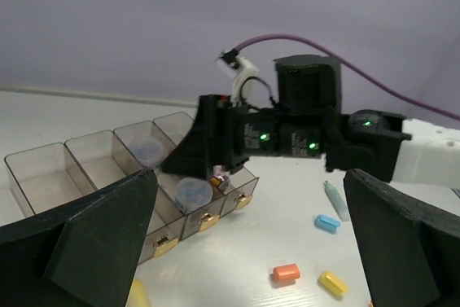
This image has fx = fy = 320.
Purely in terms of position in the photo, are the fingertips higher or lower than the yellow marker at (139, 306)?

Higher

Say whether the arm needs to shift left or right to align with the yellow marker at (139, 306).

Left

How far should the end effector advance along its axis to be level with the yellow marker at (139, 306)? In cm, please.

0.7 cm

